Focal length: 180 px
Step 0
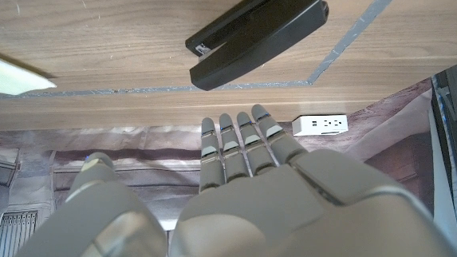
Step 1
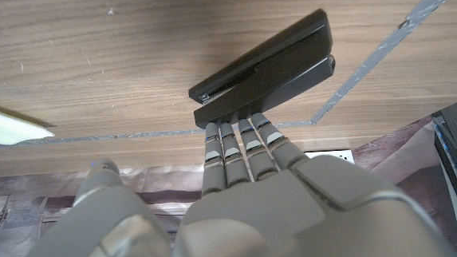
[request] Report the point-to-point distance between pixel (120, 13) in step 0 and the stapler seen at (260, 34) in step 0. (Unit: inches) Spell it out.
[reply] Six inches.
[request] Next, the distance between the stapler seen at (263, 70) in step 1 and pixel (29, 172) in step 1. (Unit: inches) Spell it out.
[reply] Thirty-one inches.
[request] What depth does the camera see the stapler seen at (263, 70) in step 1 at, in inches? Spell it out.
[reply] Six inches.
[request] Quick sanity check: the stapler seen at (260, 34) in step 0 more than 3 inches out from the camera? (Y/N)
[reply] Y.
